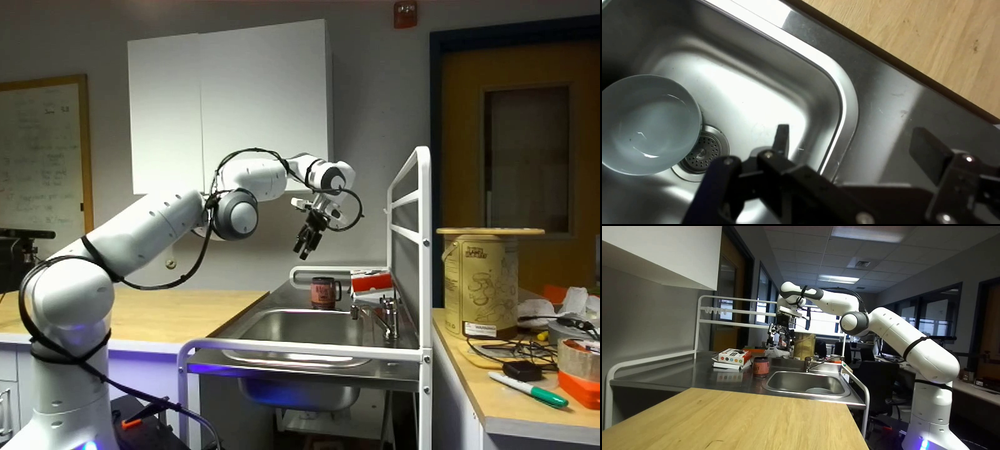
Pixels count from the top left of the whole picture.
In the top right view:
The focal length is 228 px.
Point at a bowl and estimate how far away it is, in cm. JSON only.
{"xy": [649, 124], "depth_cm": 46.9}
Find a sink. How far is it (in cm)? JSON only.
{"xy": [849, 96], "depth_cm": 39.3}
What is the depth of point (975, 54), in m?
0.451
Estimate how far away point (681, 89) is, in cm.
43.8
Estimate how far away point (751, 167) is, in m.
0.115
